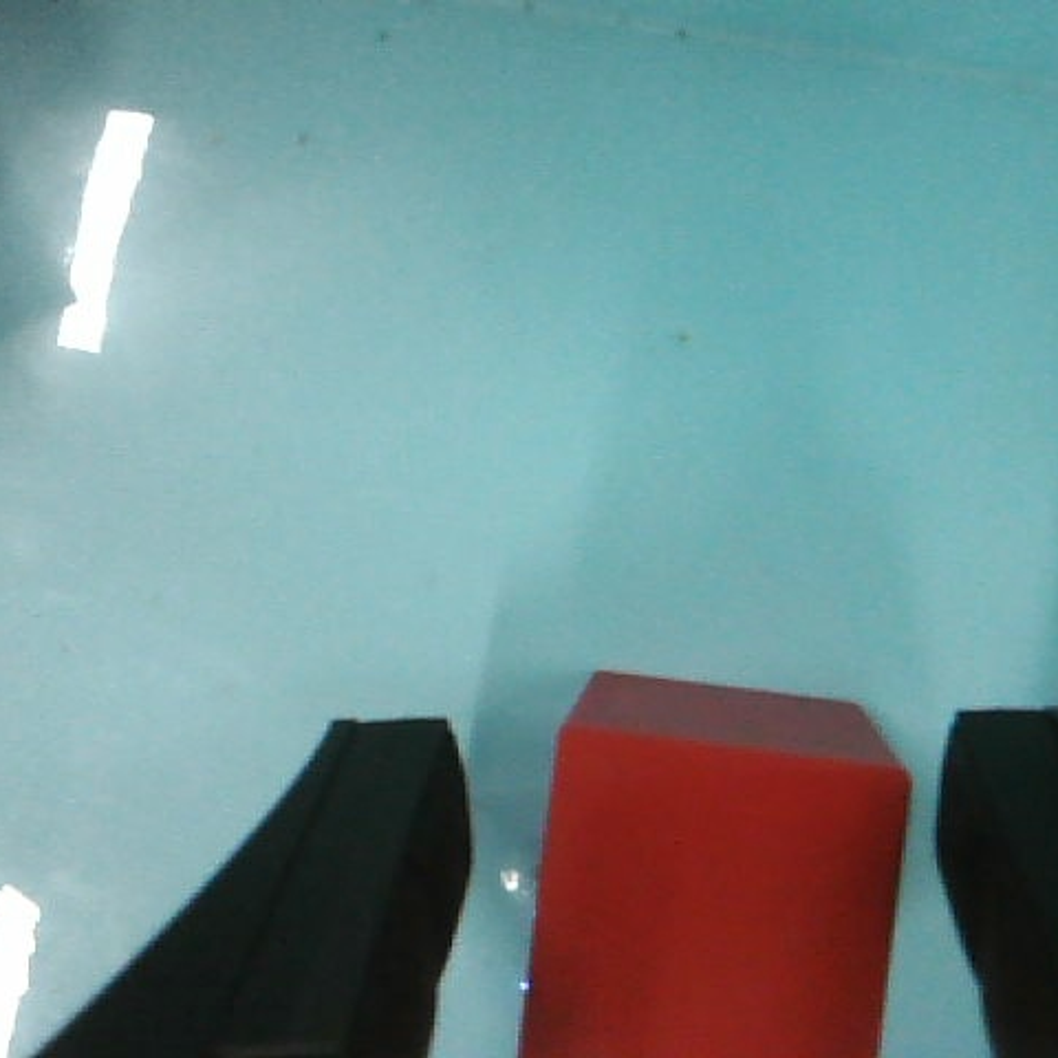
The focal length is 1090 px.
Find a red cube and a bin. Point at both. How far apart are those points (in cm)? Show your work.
Red cube: at (717, 871), depth ≈ 11.1 cm
Bin: at (649, 333), depth ≈ 14.8 cm
Offset in the image plane ≈ 6.1 cm
Depth offset = 14.8 - 11.1 = 3.7 cm
Distance = √(offset in the image plane² + depth offset²) = √(6.1² + 3.7²) = 7.1 cm
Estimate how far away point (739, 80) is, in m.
0.148
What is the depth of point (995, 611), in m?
0.147
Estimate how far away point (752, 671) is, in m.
0.147
